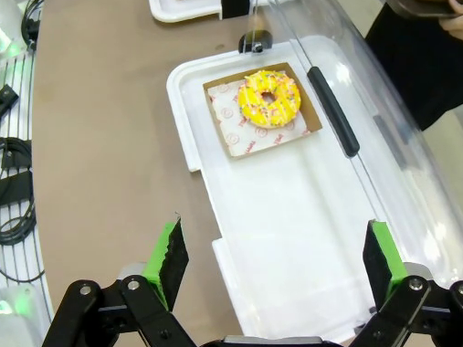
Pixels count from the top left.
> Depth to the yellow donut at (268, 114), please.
Roughly 48.0 centimetres
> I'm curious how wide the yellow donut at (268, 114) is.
Roughly 9.1 centimetres
